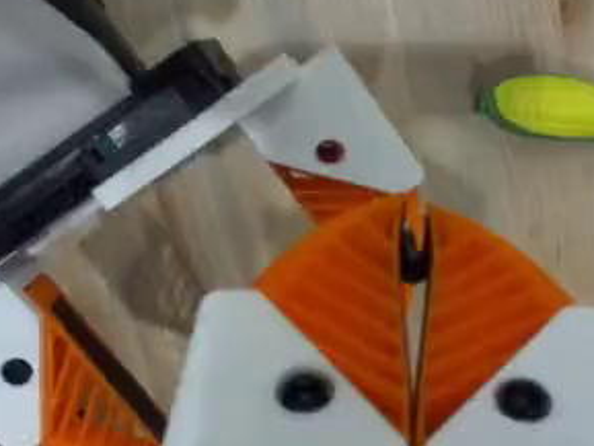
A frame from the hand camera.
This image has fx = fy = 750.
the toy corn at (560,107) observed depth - 15.2 in
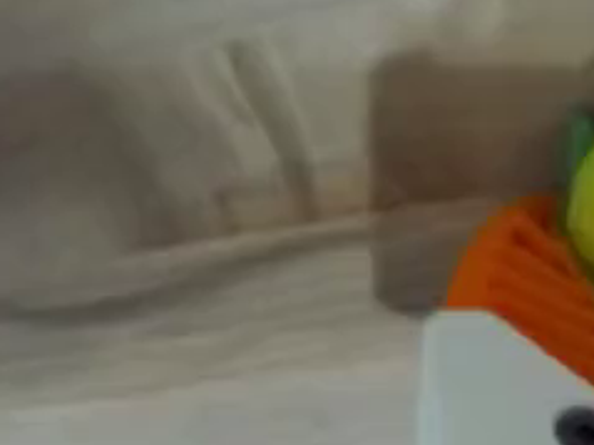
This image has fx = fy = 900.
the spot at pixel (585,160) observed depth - 7.2 in
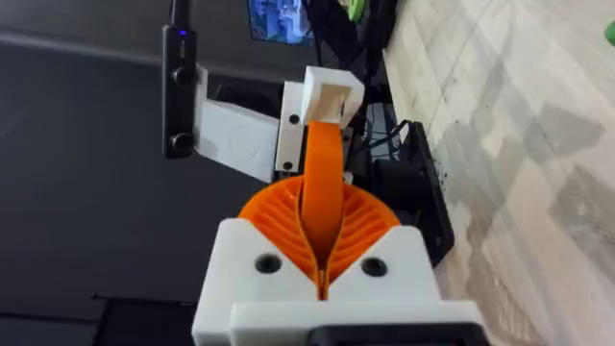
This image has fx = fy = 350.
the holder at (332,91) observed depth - 9.2 in
